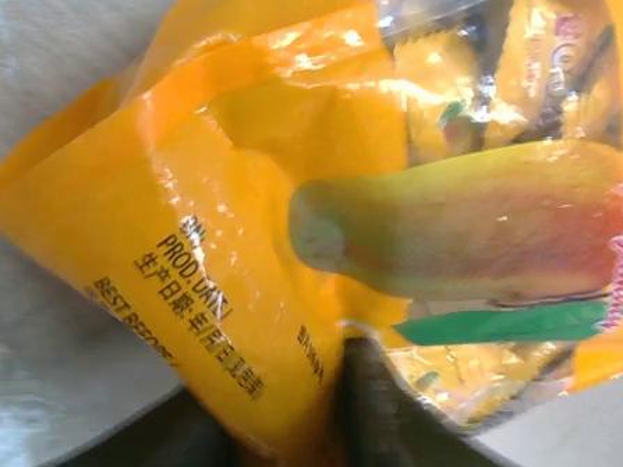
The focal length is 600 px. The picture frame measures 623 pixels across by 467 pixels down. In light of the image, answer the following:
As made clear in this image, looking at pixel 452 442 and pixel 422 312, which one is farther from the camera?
pixel 422 312

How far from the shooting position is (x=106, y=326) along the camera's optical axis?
14.8 centimetres

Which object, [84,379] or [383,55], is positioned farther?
[84,379]

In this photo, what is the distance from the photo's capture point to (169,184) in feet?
0.269

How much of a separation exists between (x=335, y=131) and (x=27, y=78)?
7.0 centimetres

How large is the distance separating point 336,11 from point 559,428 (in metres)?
0.261

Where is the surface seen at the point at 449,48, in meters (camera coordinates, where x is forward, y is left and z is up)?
(0.101, -0.023, 0.031)

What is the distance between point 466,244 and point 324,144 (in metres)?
0.038

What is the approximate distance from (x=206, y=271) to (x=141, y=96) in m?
0.026

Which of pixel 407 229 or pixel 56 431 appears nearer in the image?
pixel 407 229

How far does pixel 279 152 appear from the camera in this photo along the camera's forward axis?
9.8cm

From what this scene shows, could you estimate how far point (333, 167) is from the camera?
0.102m

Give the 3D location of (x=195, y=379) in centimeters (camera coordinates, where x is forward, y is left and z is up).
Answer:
(9.3, 1.8, -2.3)

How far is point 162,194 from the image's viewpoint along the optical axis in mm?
82

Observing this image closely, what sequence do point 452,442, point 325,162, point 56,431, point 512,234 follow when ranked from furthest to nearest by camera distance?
1. point 56,431
2. point 512,234
3. point 325,162
4. point 452,442

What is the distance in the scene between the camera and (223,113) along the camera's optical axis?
0.293 feet

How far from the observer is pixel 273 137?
0.096 metres

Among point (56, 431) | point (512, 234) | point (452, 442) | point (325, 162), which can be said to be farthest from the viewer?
point (56, 431)

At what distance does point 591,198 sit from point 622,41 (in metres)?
0.031

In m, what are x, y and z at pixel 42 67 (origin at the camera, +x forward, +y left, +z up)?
(0.127, 0.056, 0.034)

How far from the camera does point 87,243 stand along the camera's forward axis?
82 mm

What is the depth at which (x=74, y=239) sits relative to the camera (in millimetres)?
81

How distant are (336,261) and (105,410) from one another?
7.9cm
